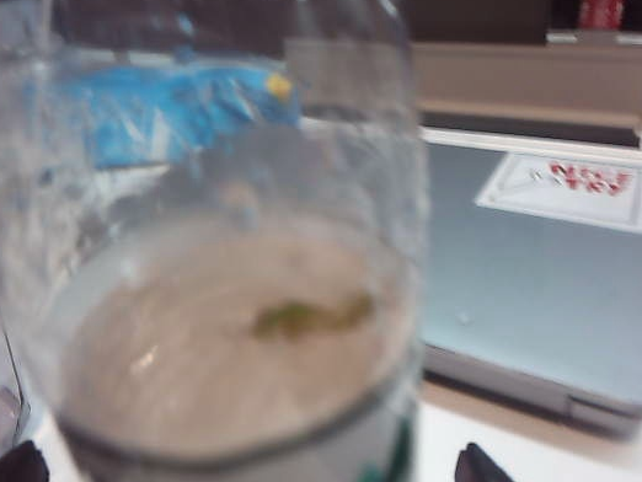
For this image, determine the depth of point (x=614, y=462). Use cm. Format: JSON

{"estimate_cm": 20.6}

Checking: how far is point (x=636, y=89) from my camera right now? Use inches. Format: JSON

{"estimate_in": 19.8}

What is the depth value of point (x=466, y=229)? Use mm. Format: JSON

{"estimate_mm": 315}

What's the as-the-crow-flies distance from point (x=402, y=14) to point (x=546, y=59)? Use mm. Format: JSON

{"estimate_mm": 164}

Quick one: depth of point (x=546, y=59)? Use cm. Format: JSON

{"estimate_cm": 52.6}

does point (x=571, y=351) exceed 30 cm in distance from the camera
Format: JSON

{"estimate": false}

